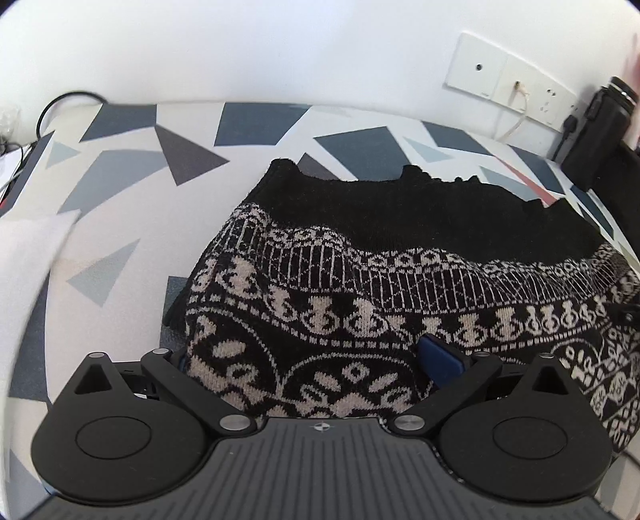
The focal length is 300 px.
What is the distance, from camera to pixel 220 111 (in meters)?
0.310

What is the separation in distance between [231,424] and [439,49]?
443mm

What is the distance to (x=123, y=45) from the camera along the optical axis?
23.5cm

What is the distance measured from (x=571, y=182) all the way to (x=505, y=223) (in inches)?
15.25

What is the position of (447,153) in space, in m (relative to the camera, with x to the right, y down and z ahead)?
(0.157, -0.137, 0.328)

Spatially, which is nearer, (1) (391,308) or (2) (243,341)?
(2) (243,341)

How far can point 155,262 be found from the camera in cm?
17.5

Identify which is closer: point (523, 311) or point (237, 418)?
point (237, 418)

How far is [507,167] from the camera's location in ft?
1.148

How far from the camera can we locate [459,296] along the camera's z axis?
0.153 metres

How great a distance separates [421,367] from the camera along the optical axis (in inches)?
5.11

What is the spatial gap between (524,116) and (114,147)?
59.9 centimetres

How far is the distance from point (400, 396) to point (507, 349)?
68 millimetres

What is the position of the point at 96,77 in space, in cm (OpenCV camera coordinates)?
(-30.2, -25.2, 25.4)

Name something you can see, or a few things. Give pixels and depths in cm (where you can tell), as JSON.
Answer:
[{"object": "table", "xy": [132, 200], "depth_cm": 20.6}, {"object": "black bottle", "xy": [600, 128]}, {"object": "dark box", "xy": [624, 180]}, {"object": "black cable", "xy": [80, 93]}]

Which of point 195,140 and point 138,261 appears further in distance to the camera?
point 195,140

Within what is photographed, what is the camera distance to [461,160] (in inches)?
12.81

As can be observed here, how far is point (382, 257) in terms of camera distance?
17.4 cm
